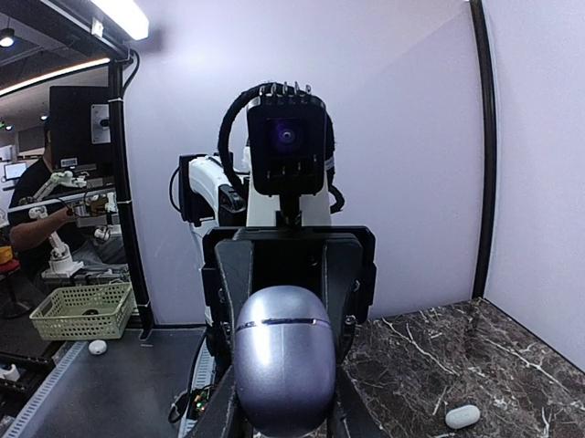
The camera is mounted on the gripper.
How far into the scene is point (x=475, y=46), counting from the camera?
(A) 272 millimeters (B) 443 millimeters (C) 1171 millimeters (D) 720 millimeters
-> D
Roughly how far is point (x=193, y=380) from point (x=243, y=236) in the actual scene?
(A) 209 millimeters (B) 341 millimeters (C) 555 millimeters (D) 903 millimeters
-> C
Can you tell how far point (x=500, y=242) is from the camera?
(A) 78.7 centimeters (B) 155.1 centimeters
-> A
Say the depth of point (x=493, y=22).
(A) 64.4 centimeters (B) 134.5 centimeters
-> A
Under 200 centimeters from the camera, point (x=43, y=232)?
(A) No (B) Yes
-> B
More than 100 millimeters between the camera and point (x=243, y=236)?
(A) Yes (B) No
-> A
